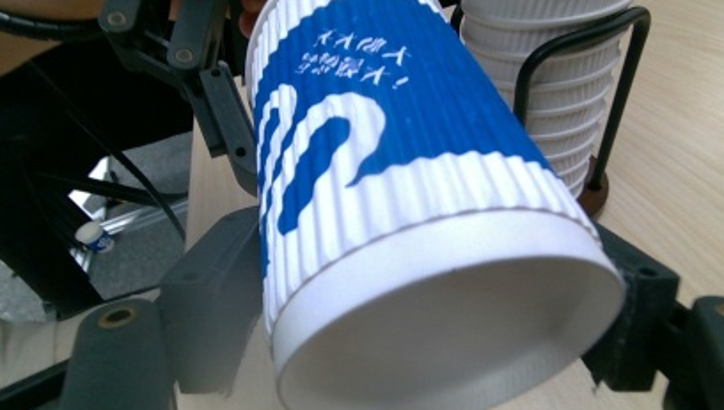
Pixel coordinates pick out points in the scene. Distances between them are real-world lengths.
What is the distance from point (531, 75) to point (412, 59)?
12.1 cm

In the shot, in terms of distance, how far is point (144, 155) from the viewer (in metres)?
1.669

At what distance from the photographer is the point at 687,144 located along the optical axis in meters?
0.275

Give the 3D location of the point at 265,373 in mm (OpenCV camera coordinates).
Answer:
(-55, 97, 221)

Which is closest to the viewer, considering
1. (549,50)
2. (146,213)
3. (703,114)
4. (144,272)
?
(549,50)

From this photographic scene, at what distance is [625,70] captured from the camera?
7.55 inches

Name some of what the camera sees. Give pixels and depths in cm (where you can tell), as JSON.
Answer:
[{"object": "black wire holder", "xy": [625, 91]}, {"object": "cup", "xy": [407, 224], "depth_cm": 6.2}]

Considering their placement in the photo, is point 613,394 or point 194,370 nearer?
point 194,370

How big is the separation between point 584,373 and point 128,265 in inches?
53.79

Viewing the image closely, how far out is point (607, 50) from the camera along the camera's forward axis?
17.4 cm

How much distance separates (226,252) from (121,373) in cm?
2.9

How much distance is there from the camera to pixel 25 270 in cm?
45.8

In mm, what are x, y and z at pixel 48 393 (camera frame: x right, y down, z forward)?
(-49, 30, 61)

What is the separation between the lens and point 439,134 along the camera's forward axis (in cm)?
6.7

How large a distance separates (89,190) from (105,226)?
0.194 meters

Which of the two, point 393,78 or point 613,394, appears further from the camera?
point 613,394

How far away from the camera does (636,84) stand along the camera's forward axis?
1.092ft

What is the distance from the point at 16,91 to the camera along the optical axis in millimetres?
384
